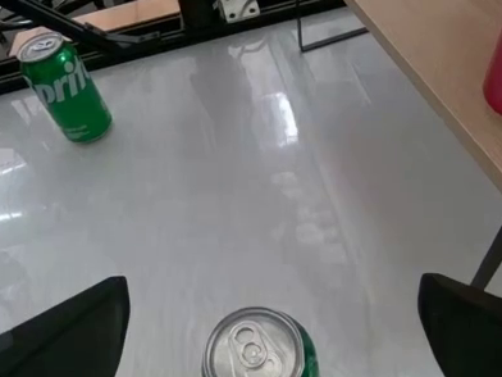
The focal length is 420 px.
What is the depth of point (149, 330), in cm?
37.7
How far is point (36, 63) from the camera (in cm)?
44.9
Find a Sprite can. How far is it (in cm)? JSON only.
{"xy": [259, 364], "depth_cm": 21.8}
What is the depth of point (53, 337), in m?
0.072
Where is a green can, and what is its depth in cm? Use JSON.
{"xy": [54, 72], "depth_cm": 46.0}
